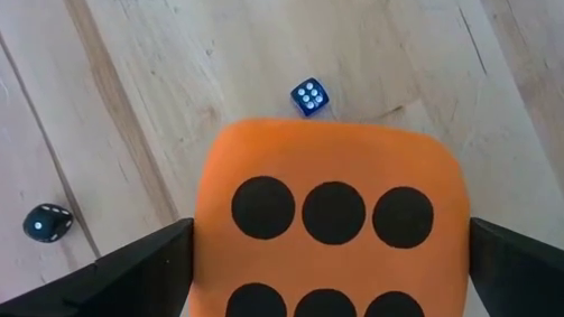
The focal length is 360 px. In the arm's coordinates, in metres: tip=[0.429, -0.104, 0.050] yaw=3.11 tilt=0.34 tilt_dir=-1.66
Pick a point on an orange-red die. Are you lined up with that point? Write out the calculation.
Orange-red die: at (329, 257)
Spot straight below the gripper: (332, 231)
Error right in the image ≈ -0.003 m
Error up in the image ≈ -0.004 m
Image right, in the arm's axes = (cos(yaw), sin(yaw)) = (cos(3.11), sin(3.11)) = (-1.000, 0.032)
Image up, in the arm's axes = (-sin(yaw), cos(yaw)) = (-0.032, -1.000)
Move = error right × image right + error up × image up = -0.003 × (-1.000, 0.032) + (-0.004) × (-0.032, -1.000) = (0.003, 0.004) m
New position = tip + move = (0.429, -0.104) + (0.003, 0.004) = (0.432, -0.100) m
Distance to move = √(0.003² + 0.004²) = 0.005 m
Lined up (within 0.02 m)? 0.005 < 0.02, so yes
